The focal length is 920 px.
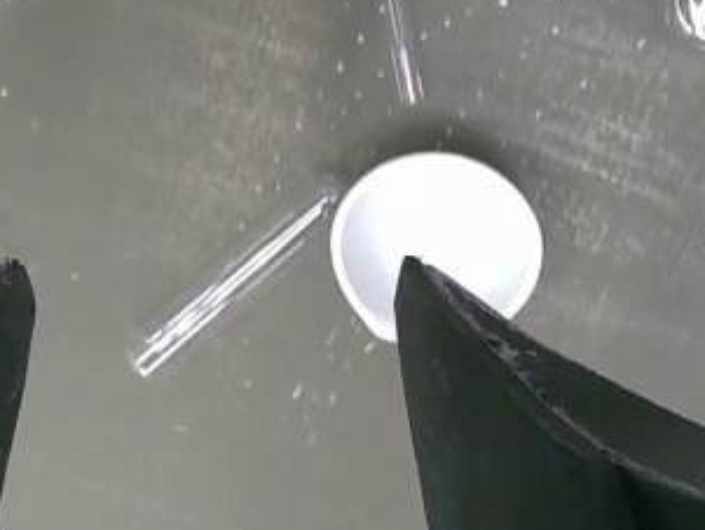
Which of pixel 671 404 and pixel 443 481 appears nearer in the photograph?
pixel 443 481

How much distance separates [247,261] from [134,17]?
0.311 feet

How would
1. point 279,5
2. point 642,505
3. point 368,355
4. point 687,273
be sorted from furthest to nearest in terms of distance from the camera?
1. point 368,355
2. point 687,273
3. point 279,5
4. point 642,505

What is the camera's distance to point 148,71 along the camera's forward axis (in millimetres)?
308

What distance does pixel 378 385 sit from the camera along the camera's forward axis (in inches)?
13.54

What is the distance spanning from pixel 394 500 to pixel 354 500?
0.015 meters

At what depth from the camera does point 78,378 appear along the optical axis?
354mm

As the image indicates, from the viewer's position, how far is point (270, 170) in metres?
0.318

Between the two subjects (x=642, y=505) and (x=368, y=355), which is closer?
(x=642, y=505)

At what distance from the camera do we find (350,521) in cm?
36.5

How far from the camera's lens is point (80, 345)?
34.9cm

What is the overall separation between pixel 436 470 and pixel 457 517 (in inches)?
0.42

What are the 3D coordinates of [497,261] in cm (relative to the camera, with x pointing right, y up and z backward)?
(4.6, 0.2, -30.4)

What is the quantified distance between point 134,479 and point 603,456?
1.029 ft

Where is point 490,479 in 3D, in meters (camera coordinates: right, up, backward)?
(0.014, -0.023, -0.104)

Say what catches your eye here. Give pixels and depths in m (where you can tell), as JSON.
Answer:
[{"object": "white dish", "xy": [436, 245]}, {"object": "short tube", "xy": [233, 284], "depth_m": 0.334}]

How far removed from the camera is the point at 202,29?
30.2 cm

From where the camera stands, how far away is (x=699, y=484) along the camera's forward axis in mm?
74
